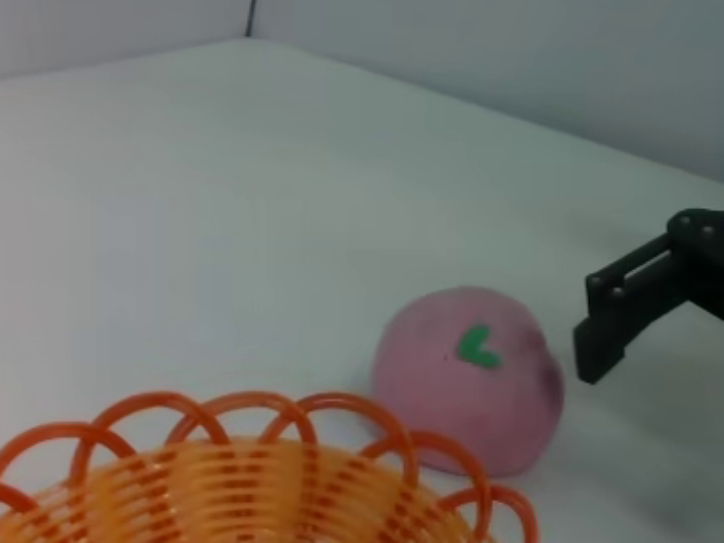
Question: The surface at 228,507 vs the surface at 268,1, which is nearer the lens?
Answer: The surface at 228,507.

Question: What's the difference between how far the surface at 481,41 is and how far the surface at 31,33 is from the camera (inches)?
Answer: Approx. 6.5 in.

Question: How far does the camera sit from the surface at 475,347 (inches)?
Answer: Approx. 15.3 in.

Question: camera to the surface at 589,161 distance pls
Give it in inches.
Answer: Approx. 30.9 in.

